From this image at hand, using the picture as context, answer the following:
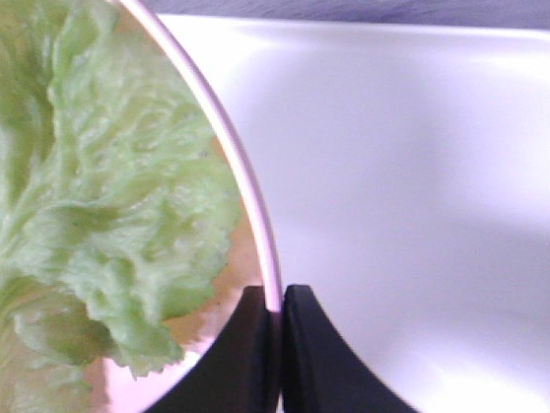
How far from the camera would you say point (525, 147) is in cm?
19.4

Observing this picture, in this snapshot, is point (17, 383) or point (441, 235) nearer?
point (17, 383)

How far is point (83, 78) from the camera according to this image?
12.9 cm

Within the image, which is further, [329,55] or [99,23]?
[329,55]

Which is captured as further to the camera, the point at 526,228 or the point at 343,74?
the point at 343,74

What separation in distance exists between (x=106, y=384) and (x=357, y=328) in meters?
0.11

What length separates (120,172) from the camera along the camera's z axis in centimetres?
13.1

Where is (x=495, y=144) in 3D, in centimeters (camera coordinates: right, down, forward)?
(9.0, -2.6, 20.1)

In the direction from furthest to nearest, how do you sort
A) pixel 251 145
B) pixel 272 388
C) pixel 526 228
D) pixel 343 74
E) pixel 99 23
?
pixel 251 145, pixel 343 74, pixel 526 228, pixel 99 23, pixel 272 388

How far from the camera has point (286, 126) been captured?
0.844ft

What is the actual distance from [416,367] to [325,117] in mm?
123

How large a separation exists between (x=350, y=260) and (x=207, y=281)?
0.11m

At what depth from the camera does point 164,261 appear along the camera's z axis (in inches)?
5.13

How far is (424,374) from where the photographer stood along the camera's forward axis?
203mm

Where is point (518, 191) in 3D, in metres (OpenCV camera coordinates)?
(0.096, -0.006, 0.193)

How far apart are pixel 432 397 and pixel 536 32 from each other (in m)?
0.15

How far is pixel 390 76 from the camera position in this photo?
0.23m

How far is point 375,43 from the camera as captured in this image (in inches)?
9.26

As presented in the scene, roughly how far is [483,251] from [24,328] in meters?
0.17

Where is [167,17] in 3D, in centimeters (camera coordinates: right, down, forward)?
(-7.0, -12.2, 31.5)

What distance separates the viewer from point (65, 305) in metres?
0.14

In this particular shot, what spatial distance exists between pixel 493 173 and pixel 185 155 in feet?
0.44

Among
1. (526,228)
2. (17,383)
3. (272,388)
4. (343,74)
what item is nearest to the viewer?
(272,388)
